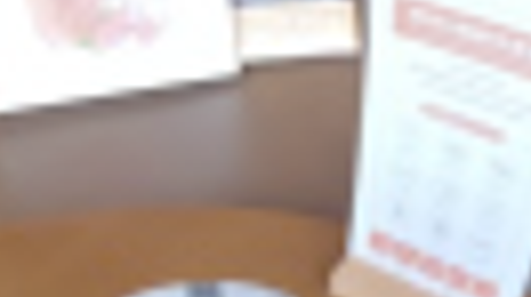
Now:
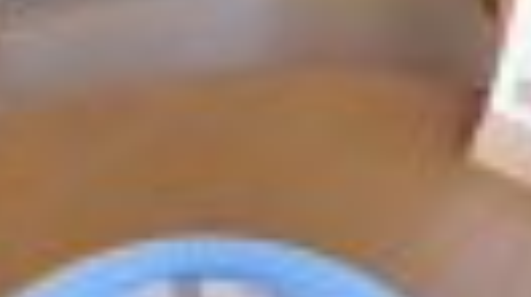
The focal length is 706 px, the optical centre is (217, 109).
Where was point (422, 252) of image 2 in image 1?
out of view
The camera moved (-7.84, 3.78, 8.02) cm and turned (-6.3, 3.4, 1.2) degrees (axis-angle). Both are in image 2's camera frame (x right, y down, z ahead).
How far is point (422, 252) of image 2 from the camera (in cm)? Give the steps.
Same point in image 1: out of view, so can't triangulate
Estimated depth ≈ 28.5 cm
